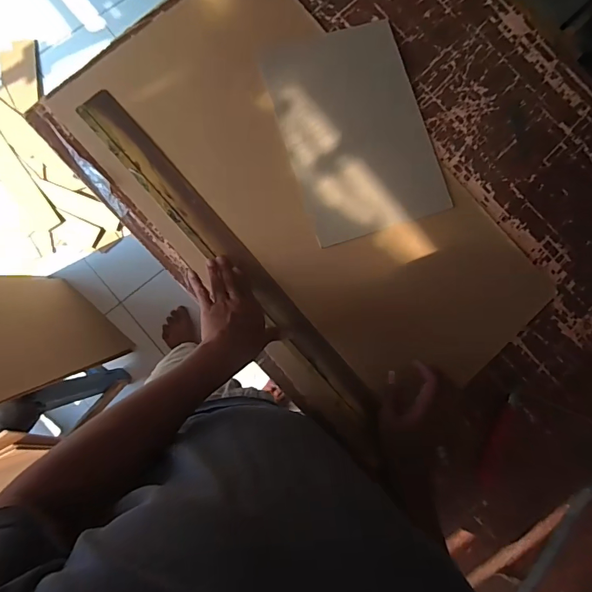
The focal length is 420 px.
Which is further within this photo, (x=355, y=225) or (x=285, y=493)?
(x=355, y=225)

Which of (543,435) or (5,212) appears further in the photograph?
(5,212)

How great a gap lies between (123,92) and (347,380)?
0.580 metres

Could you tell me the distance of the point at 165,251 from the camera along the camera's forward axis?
658 millimetres

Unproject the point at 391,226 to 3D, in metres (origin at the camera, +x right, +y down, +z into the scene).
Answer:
(0.155, -0.113, 0.681)

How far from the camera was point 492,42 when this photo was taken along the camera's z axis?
0.755m

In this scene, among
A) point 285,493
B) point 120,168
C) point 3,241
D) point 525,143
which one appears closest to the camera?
point 285,493

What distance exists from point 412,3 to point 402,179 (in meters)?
0.328

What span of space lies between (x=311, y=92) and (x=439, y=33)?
10.38 inches

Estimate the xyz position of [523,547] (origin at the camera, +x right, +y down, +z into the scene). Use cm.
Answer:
(36.3, 40.2, 67.1)

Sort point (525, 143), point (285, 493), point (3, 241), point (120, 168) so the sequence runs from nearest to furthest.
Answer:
point (285, 493) < point (120, 168) < point (525, 143) < point (3, 241)

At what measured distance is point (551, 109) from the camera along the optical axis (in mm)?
749

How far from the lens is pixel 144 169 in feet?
2.168

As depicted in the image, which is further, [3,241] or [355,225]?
[3,241]

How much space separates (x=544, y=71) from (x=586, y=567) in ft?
2.768

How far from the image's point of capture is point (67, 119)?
25.83 inches

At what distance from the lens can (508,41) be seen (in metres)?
0.762

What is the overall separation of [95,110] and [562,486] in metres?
0.953

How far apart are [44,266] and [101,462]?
133.0 cm

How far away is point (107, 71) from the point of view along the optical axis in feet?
2.196

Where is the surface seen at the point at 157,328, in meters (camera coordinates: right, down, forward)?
(-0.505, 0.119, 1.536)

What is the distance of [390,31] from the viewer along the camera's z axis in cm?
72.0

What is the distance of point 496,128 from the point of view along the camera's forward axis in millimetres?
736
